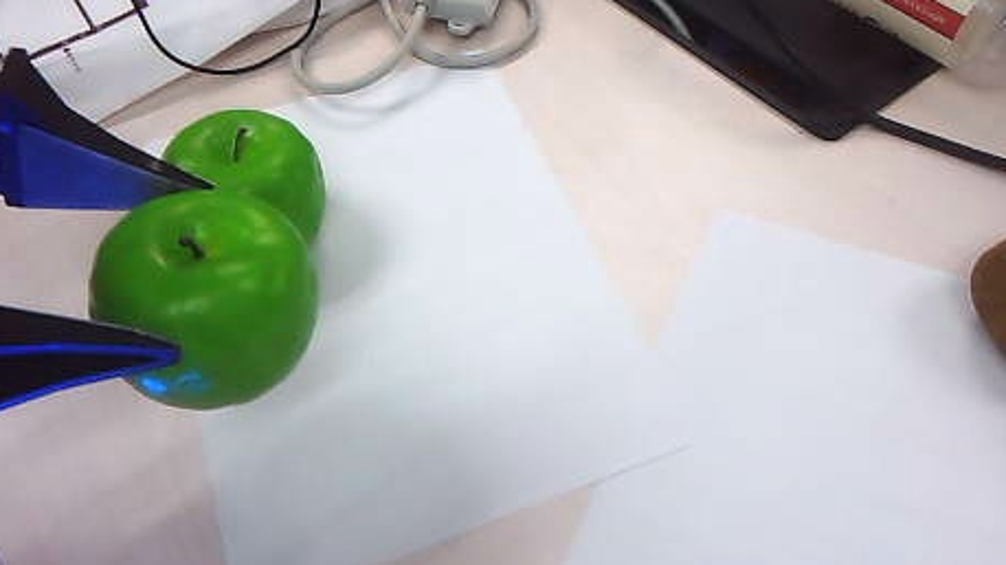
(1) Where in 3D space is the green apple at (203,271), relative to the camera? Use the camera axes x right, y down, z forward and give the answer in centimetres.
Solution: [-11.4, 0.5, 34.8]
